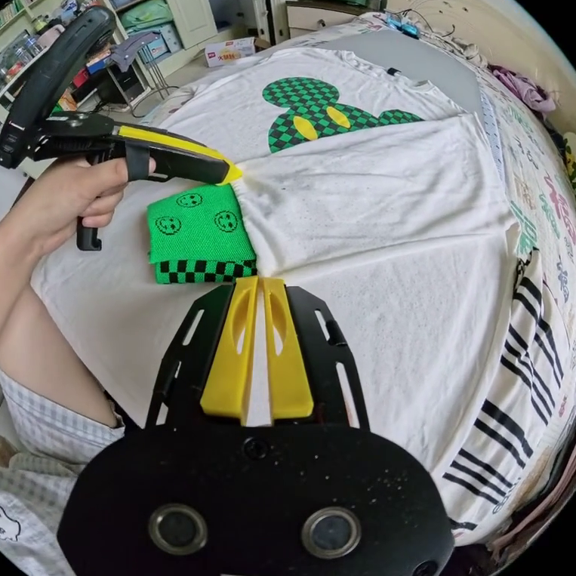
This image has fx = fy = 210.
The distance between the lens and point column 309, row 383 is 2.7 in.
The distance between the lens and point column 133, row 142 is 4.5 in.
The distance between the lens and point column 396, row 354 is 8.1 in.
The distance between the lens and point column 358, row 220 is 9.3 in.
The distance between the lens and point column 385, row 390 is 7.8 in.
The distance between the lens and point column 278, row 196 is 9.2 in.
